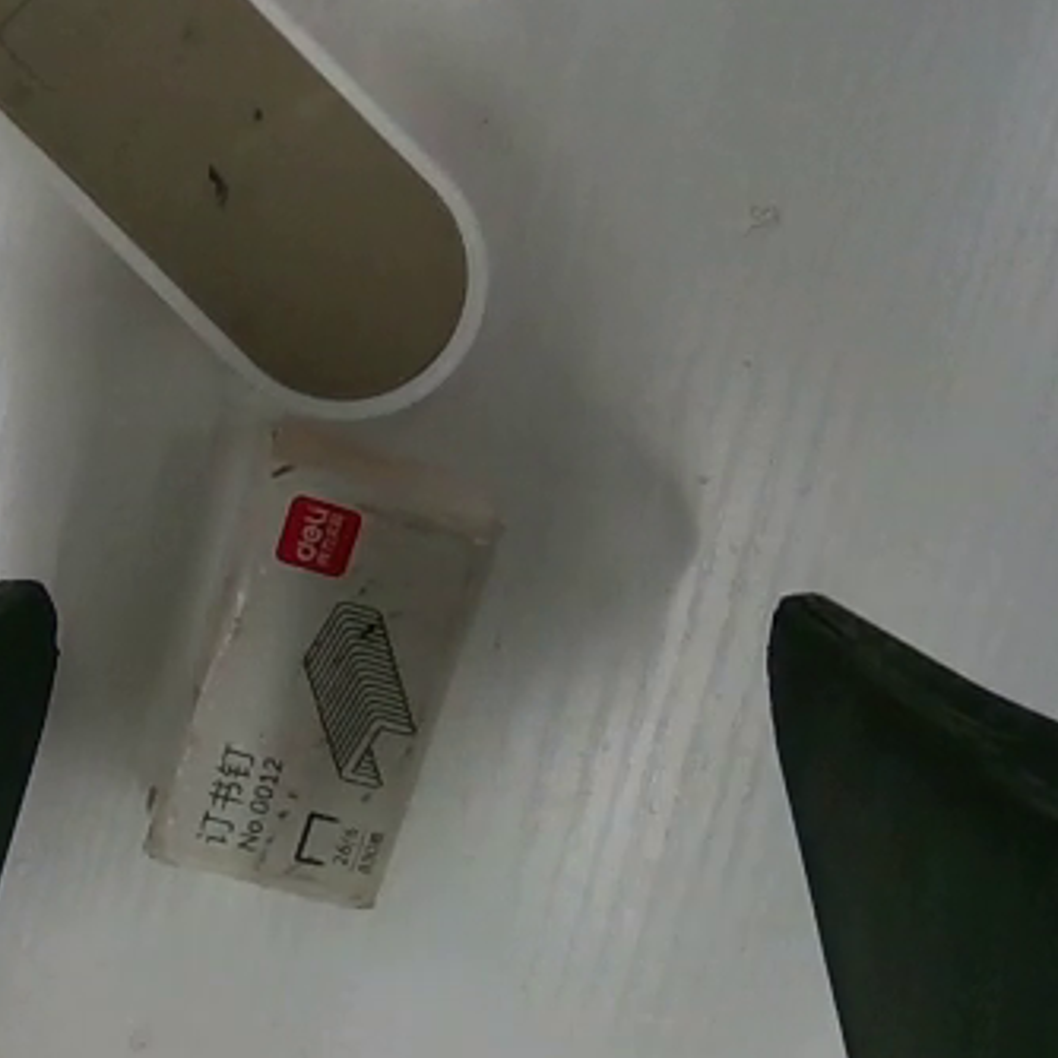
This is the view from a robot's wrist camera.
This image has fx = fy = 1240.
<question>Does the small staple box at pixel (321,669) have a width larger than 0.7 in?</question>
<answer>yes</answer>
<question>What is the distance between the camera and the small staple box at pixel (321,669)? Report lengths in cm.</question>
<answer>14.7</answer>
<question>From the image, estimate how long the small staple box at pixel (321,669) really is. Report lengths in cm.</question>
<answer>5.5</answer>
